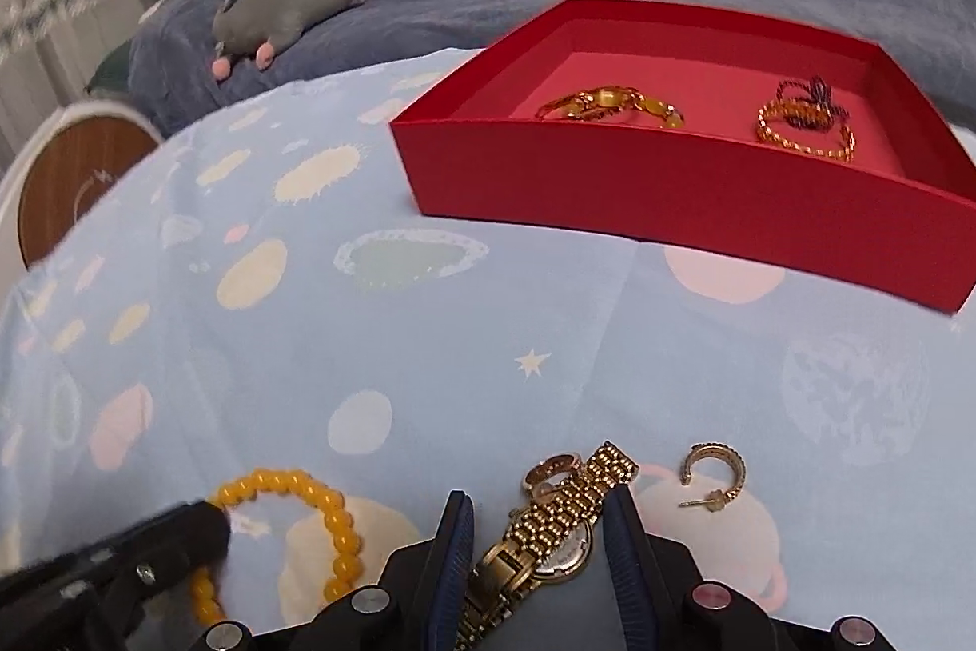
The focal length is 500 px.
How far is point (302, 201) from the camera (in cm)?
24.8
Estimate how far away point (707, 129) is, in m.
0.239
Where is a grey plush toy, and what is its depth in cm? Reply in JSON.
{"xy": [287, 2], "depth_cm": 74.6}
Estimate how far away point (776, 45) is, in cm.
26.7
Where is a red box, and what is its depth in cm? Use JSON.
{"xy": [694, 208], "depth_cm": 16.5}
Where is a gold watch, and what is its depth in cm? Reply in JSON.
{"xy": [558, 525], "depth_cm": 12.2}
